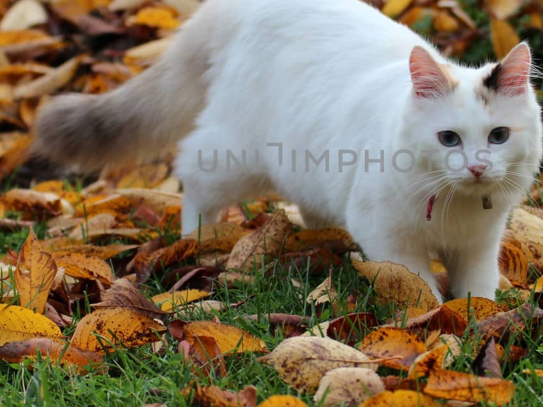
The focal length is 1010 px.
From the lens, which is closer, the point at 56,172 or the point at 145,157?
the point at 145,157

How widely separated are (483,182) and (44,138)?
1831mm

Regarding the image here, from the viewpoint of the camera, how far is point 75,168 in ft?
12.6

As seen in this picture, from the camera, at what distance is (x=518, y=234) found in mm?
3098

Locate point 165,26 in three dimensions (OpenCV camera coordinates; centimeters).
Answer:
(-52, -87, 497)

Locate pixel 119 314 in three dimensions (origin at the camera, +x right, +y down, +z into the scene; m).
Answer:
(-0.39, 0.28, 2.64)

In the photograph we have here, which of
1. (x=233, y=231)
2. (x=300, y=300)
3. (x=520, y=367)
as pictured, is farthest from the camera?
(x=233, y=231)

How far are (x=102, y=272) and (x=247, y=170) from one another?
653 millimetres

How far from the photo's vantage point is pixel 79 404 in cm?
239

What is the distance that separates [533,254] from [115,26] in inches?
110

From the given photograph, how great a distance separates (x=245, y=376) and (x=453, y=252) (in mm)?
765

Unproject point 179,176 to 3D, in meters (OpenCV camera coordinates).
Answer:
(-0.32, -0.09, 3.57)

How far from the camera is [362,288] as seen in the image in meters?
2.87

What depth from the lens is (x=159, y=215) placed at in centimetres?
392

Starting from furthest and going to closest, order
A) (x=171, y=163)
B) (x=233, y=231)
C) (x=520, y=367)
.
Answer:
(x=171, y=163) → (x=233, y=231) → (x=520, y=367)

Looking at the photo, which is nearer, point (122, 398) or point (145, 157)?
point (122, 398)

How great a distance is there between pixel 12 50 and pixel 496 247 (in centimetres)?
309

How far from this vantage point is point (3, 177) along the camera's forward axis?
4598 millimetres

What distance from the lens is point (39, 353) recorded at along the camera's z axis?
254 cm

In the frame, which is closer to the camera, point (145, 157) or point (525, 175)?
point (525, 175)

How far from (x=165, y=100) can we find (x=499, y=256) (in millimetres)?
1359

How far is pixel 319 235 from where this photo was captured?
10.5 feet

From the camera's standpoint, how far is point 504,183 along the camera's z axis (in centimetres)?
263
